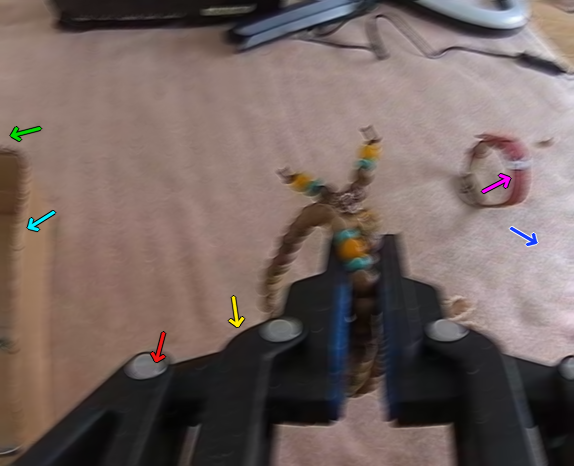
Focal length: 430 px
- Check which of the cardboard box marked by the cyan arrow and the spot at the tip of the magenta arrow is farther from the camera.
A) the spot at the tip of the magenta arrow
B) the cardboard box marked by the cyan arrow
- A)
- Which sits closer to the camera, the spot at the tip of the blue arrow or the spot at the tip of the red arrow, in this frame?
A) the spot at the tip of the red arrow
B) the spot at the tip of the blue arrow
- A)
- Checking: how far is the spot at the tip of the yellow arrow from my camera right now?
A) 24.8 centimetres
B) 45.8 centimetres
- A)
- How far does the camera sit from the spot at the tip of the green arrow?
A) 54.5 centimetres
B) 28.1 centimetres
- B)
